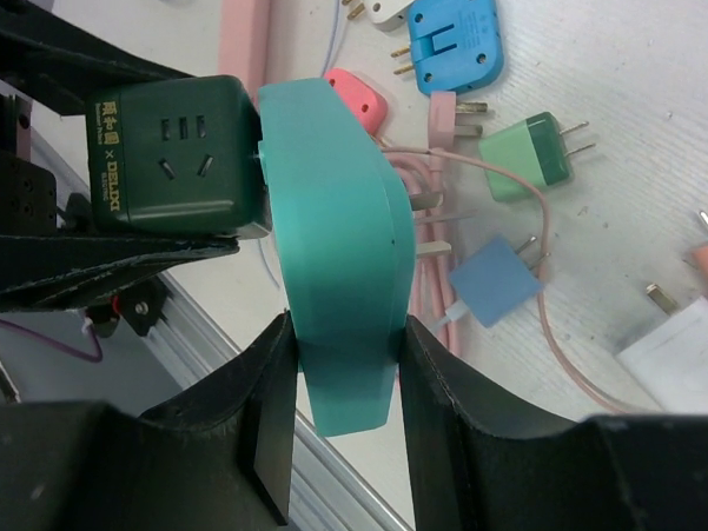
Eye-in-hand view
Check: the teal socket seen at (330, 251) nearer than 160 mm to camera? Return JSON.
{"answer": true}
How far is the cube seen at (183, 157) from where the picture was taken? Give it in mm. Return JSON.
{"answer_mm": 162}
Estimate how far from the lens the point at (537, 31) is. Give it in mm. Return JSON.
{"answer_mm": 279}
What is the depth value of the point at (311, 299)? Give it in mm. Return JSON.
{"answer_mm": 115}
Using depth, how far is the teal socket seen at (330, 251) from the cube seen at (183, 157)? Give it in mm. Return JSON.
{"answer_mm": 85}
